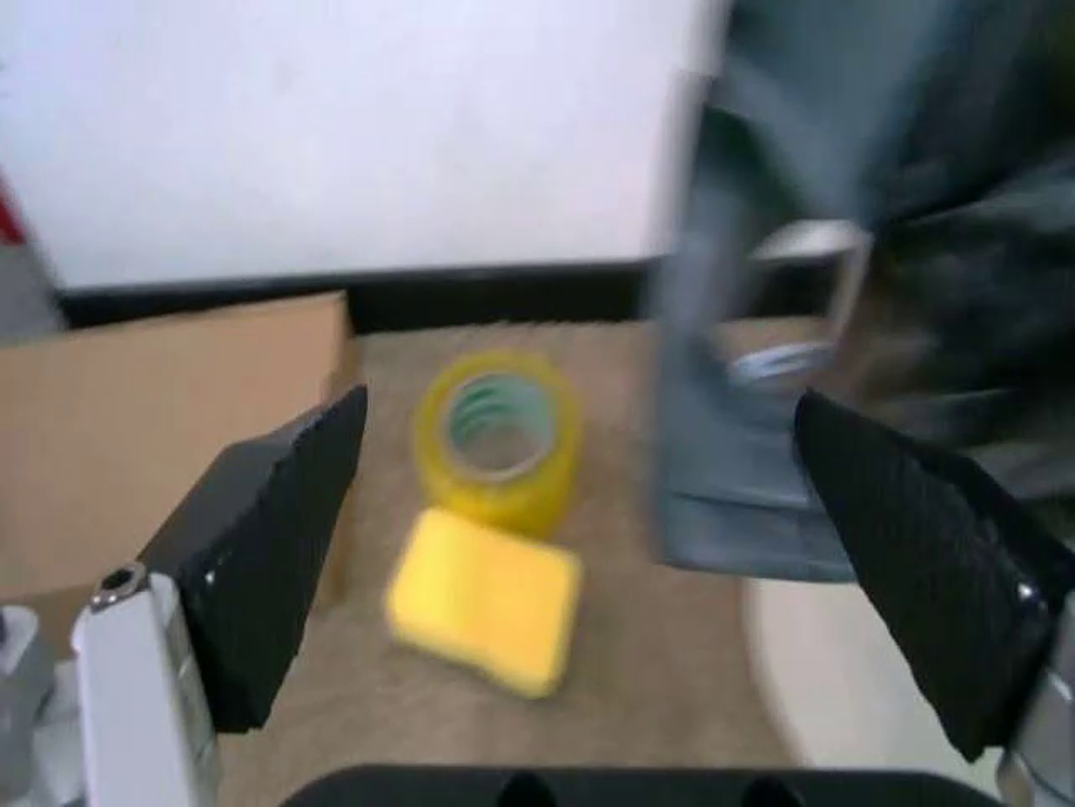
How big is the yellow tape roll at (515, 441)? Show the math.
True size: about 12.4 cm
Edges: (415, 419), (576, 455)
Apparent size = sqrt((576 - 415)^2 + (455 - 419)^2) = 165 px
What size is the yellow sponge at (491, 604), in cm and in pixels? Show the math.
True size: about 11.7 cm
Edges: (396, 573), (570, 631)
Apparent size = sqrt((570 - 396)^2 + (631 - 573)^2) = 183 px
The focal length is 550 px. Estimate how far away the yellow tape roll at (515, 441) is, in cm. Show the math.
Depth = focal length * true size / apparent size = 550 * 12.4 / 165 = 41.3 cm
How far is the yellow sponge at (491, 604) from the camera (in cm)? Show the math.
Depth = focal length * true size / apparent size = 550 * 11.7 / 183 = 35.2 cm
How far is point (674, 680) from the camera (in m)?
0.352
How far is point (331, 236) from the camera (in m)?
0.475
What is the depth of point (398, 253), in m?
0.489
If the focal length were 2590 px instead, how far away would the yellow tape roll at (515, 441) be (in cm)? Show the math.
Depth = focal length * true size / apparent size = 2590 * 12.4 / 165 = 194.6 cm
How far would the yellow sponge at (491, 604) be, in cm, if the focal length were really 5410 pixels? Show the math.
Depth = focal length * true size / apparent size = 5410 * 11.7 / 183 = 345.9 cm
